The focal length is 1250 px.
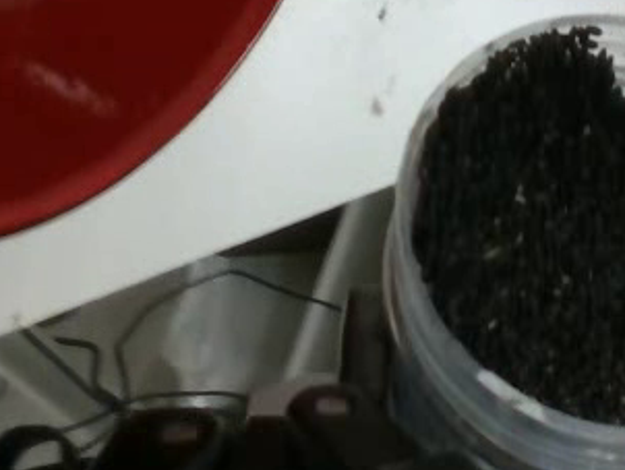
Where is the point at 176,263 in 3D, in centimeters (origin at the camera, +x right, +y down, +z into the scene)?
(-4.6, 1.0, 42.9)

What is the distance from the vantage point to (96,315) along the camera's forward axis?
1.405 m

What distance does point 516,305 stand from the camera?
0.608 feet

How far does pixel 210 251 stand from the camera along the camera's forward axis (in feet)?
1.456

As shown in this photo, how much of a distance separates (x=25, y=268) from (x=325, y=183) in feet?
0.500

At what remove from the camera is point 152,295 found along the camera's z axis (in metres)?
1.481

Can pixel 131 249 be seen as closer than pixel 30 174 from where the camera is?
No

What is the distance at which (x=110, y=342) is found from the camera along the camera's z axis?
1.453 meters

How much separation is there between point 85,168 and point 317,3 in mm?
172

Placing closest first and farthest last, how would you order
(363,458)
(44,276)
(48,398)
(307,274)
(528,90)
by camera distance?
(363,458) < (528,90) < (44,276) < (48,398) < (307,274)

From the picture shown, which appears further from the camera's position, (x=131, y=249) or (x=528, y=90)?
(x=131, y=249)

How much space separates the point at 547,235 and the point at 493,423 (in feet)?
0.127

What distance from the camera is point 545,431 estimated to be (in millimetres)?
154

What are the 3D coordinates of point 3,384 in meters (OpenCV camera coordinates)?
(-0.325, 0.157, 1.352)

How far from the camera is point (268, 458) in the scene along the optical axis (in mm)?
145

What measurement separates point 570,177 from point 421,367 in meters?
0.042

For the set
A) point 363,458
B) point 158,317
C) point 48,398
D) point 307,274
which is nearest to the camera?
point 363,458

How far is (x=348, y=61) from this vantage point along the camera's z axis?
0.456m

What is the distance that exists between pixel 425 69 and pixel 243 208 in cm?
11.0

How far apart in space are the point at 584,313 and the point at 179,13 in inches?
5.33

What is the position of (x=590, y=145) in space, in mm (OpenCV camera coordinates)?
(42, -14, 188)

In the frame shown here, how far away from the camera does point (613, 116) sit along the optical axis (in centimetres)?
18.9

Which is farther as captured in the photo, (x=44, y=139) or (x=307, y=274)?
(x=307, y=274)
